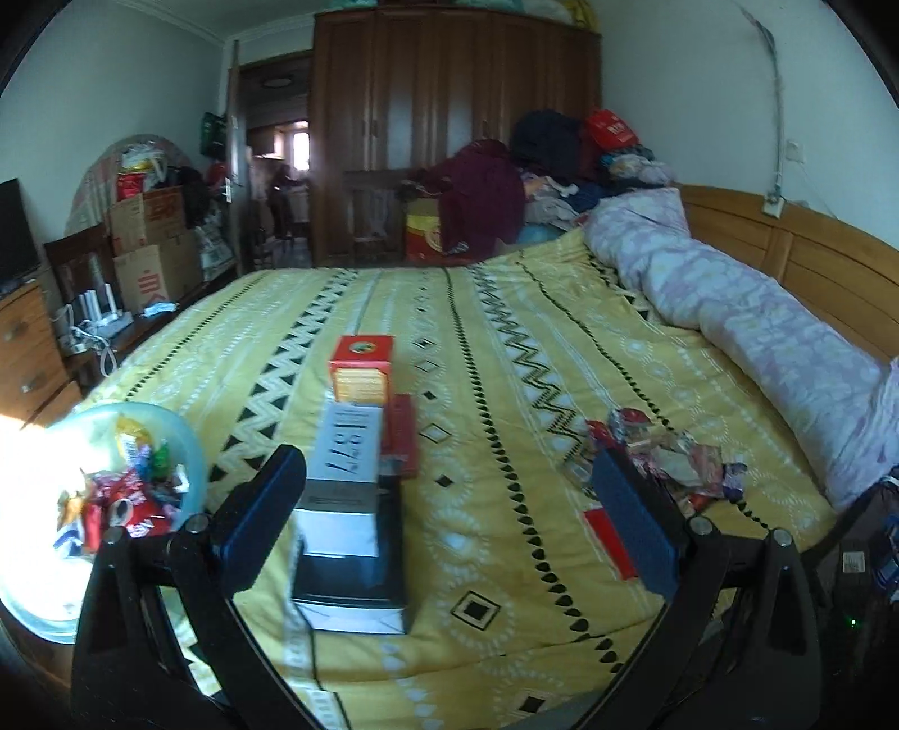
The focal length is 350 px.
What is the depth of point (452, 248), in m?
1.715
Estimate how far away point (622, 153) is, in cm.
138.6
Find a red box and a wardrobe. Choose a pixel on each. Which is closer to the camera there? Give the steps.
Red box: pixel (360, 361), depth ≈ 40.1 cm
Wardrobe: pixel (407, 85), depth ≈ 161.6 cm
Comparison: 40.1 < 161.6
Closer: red box
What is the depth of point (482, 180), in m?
1.570
